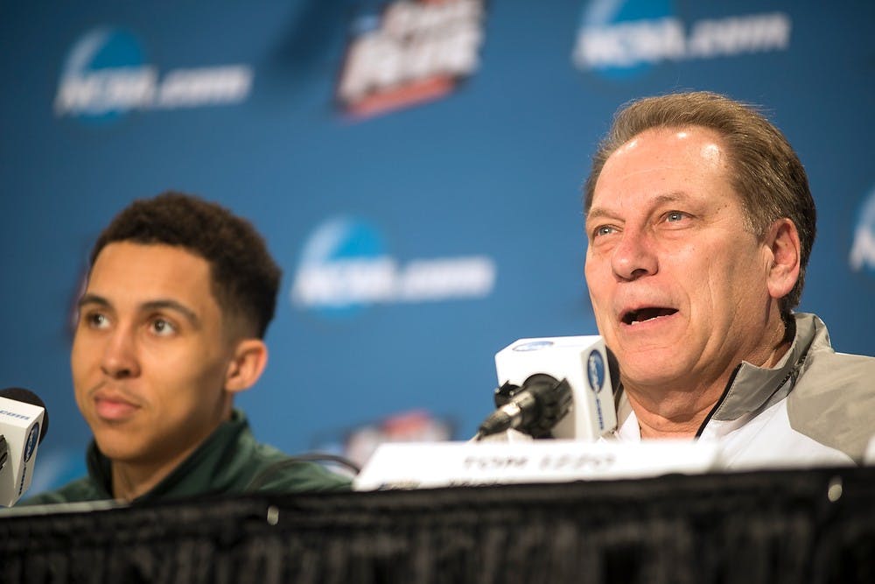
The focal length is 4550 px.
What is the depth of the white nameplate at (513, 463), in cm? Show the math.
Edges: (363, 467), (717, 453)
Real size across the view ≈ 23.4 cm
Size in pixels = √((717 − 363)² + (467 − 453)²) = 354 px
Distance from the camera = focal length × real size / size in pixels = 4550 × 23.4 / 354 = 300.8 cm
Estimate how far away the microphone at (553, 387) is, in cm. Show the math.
Edges: (480, 424), (617, 424)
Real size across the view ≈ 9.6 cm
Size in pixels = 617 − 480 = 137 px
Distance from the camera = focal length × real size / size in pixels = 4550 × 9.6 / 137 = 318.8 cm
